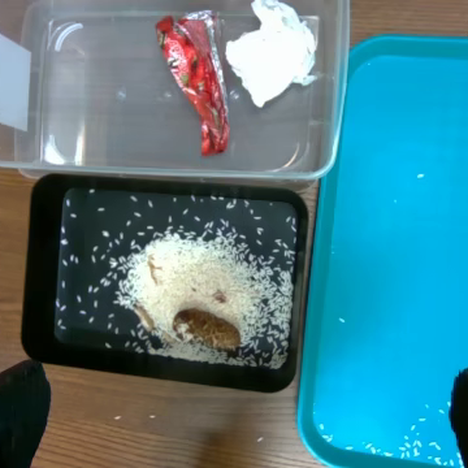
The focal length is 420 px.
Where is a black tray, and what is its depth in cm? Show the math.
Location: (85, 346)
Edges: (26, 271), (304, 292)
Apparent size = √((304 − 26)² + (292 − 271)²) = 279 px
Real size ≈ 27.2 cm
Distance = focal length × real size ÷ apparent size = 420 × 27.2 ÷ 279 = 40.9 cm
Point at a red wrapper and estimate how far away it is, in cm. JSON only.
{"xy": [186, 37], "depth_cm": 39.7}
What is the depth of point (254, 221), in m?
0.419
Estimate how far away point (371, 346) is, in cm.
40.7
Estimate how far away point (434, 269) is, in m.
0.399
